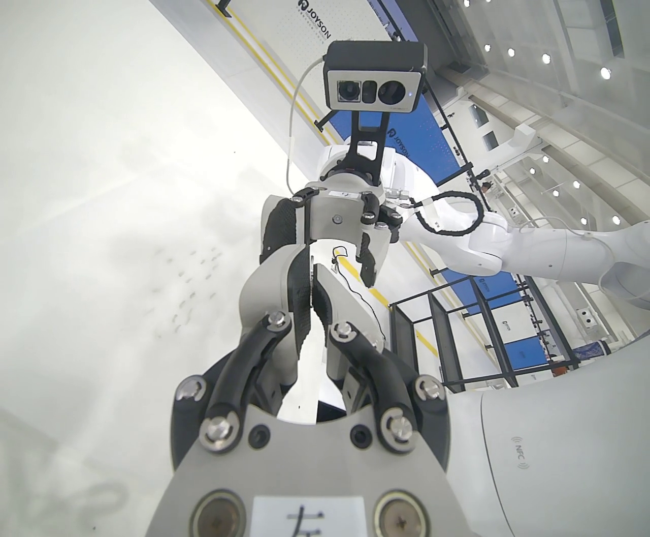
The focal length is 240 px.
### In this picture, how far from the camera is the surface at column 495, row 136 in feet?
16

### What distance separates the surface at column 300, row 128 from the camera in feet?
8

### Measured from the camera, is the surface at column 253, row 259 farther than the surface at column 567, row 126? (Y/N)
N

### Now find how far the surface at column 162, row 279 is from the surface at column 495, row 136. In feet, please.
23

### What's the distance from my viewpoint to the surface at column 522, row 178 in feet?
16

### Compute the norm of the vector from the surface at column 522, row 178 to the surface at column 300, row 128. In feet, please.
17

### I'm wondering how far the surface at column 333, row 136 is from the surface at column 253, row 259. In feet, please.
9

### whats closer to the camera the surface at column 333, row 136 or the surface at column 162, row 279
surface at column 162, row 279

